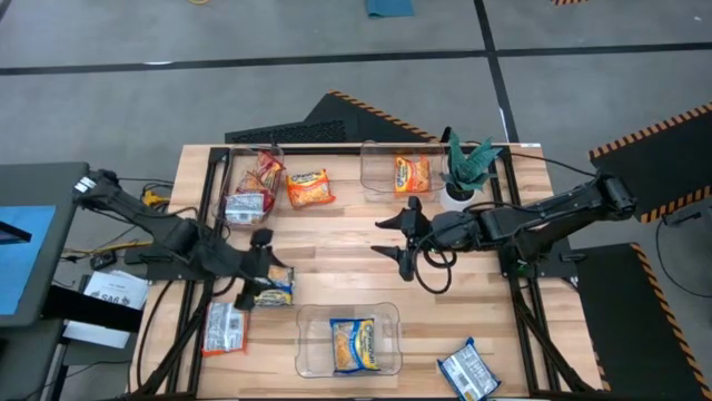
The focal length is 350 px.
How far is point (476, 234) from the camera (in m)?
0.674
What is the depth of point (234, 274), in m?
0.762
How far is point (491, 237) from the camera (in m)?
0.682
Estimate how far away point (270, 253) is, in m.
0.808
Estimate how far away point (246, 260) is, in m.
0.751
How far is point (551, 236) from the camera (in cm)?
83.9
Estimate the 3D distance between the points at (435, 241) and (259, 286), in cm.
39.5
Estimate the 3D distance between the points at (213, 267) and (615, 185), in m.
0.788
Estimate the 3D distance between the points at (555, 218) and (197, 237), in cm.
70.3
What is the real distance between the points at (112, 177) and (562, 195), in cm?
91.7
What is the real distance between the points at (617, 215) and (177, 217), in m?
0.849
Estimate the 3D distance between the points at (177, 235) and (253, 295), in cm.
20.0
